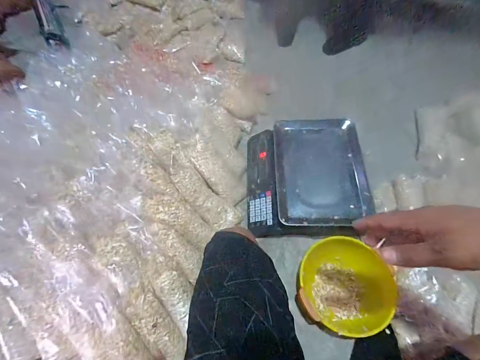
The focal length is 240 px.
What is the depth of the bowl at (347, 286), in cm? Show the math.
Opposite edges: (348, 236), (348, 337)
Actual span ≈ 25.3 cm
Span in the image = 337 − 236 = 101 px
Depth = focal length × actual span / span in the image = 240 × 25.3 / 101 = 60.1 cm
